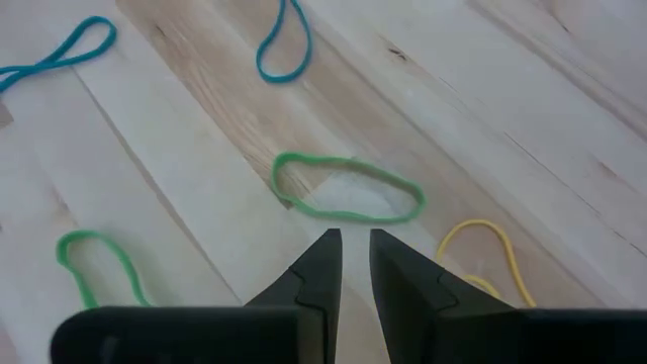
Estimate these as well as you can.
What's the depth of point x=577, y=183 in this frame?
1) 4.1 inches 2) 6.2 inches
2)
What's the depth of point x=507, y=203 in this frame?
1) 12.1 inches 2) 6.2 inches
2)
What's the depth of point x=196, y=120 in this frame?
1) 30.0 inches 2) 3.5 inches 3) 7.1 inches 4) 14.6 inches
3)
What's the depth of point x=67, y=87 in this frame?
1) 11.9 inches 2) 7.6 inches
2)
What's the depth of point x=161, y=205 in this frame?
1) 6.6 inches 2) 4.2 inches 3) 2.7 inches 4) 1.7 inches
1)
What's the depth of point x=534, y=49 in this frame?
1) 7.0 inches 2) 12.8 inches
1)
